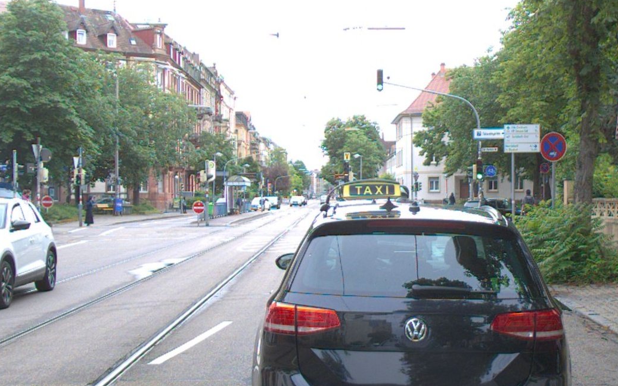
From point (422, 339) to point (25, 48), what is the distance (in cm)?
5917

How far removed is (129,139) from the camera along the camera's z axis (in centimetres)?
7139

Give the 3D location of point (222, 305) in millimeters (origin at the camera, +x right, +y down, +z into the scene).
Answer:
(-1221, 1521, 13770)

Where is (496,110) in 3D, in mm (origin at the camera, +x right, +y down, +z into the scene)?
(11107, -4660, 56517)

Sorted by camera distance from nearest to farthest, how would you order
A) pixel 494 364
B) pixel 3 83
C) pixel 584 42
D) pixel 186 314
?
pixel 494 364, pixel 186 314, pixel 584 42, pixel 3 83

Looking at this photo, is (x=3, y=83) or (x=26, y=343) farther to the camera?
(x=3, y=83)

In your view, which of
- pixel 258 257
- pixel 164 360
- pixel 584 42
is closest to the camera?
pixel 164 360

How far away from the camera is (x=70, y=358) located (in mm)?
9160

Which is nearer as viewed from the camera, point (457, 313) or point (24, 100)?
point (457, 313)

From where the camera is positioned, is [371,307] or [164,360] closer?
[371,307]

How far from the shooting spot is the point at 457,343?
4.64 metres

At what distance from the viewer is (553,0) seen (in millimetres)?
18340

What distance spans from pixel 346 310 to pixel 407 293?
35cm

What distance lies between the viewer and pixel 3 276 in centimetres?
1388

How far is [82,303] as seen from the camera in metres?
14.5

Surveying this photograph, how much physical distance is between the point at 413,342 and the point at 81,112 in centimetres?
6438

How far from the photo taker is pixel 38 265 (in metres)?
15.4

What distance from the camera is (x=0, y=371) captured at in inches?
342

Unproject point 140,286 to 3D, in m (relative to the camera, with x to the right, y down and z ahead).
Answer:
(-2.87, 1.54, 16.80)

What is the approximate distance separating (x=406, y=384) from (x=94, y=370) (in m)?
4.62

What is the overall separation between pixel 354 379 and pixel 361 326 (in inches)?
9.7

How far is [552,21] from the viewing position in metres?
20.5

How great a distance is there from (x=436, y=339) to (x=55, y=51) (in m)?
59.5
